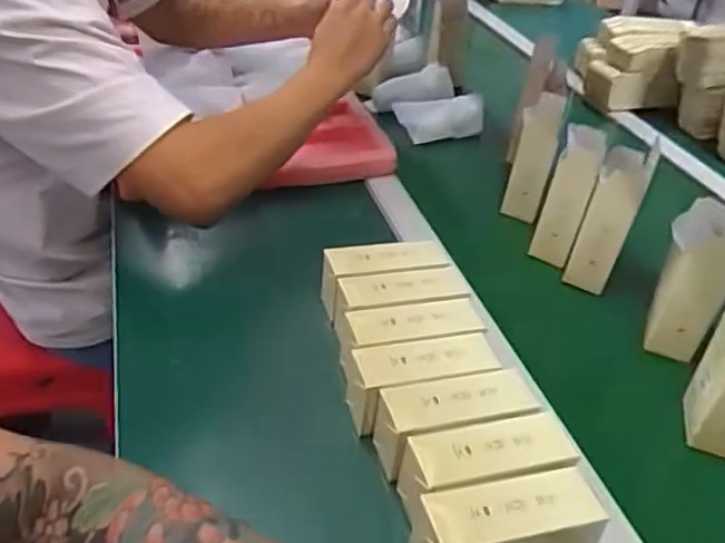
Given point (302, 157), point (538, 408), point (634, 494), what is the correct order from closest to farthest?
point (538, 408), point (634, 494), point (302, 157)

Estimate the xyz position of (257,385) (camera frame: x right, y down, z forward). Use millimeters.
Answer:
(-112, 122, 709)

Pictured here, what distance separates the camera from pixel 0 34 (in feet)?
1.757

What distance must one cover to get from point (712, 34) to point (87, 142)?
2.842 ft

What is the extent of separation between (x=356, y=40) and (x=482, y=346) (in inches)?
16.37

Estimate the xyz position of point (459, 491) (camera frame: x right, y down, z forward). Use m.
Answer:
(0.060, 0.136, 0.412)

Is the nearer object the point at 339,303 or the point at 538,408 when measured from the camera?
the point at 538,408

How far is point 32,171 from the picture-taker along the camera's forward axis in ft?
2.223

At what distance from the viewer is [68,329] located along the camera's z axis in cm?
81.9

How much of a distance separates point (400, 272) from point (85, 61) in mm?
322

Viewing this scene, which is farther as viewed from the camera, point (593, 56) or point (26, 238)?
point (593, 56)

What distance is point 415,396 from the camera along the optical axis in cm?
47.1

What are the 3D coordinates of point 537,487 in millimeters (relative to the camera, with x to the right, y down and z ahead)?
(110, 136, 418)

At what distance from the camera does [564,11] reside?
4.860 ft

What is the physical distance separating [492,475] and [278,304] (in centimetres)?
34.2

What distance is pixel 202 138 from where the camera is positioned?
60.2 cm

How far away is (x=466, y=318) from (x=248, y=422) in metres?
0.290

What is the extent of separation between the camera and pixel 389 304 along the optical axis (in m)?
0.551

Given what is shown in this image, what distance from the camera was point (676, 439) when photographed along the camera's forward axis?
0.595 meters

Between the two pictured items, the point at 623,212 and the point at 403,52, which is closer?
the point at 623,212

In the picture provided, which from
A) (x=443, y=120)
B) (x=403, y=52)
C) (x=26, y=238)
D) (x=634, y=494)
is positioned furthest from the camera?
(x=403, y=52)

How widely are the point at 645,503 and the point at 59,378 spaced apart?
70.8 centimetres

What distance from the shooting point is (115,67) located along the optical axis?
1.894 ft
